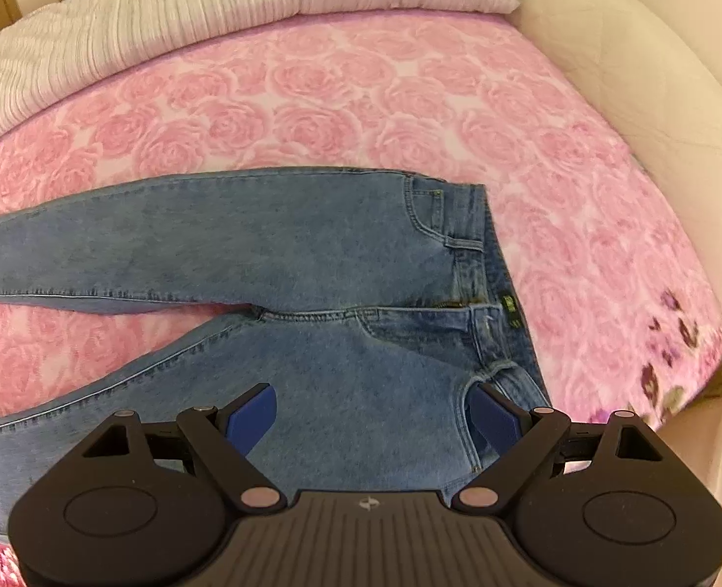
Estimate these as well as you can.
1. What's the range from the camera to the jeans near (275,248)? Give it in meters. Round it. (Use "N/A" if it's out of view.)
0.41 m.
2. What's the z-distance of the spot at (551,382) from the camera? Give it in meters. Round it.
0.40 m.
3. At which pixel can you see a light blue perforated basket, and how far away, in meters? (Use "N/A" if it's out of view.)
N/A
